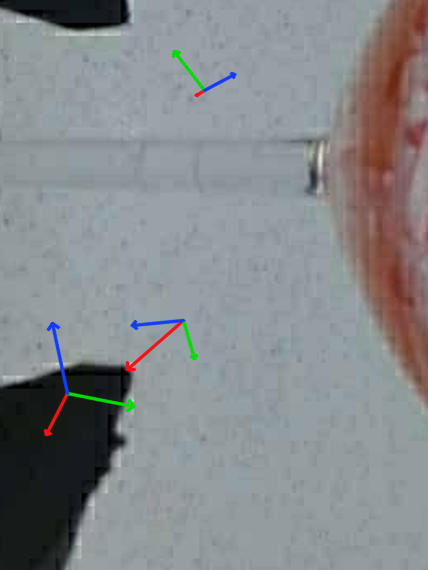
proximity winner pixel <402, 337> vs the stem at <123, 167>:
pixel <402, 337>
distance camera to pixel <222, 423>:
13.8 inches
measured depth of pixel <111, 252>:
11.7 inches
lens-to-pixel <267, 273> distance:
14.6 inches
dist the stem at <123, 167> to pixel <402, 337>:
2.8 inches
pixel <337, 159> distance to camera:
5.8 inches
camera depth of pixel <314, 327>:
15.9 inches
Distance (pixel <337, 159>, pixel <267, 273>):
8.9 inches
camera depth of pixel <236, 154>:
7.0 inches
